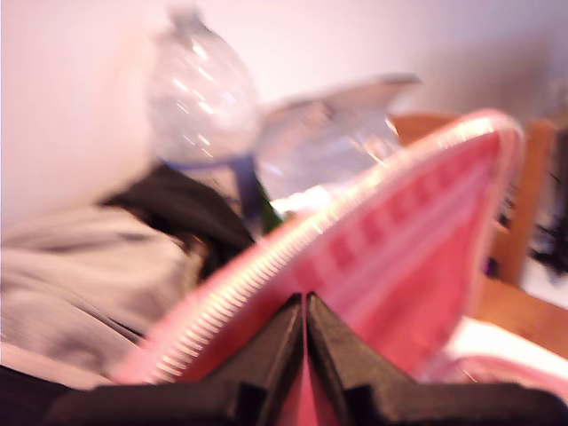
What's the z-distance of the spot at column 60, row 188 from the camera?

~20.1 inches

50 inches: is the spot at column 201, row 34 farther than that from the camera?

nope

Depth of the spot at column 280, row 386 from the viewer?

~3.5 inches

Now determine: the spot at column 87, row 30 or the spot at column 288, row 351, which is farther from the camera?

the spot at column 87, row 30

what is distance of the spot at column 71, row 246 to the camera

~16.1 inches

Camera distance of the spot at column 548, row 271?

~40.4 inches

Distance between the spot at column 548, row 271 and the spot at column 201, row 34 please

~39.1 inches

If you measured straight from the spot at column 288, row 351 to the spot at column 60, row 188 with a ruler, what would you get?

~20.1 inches

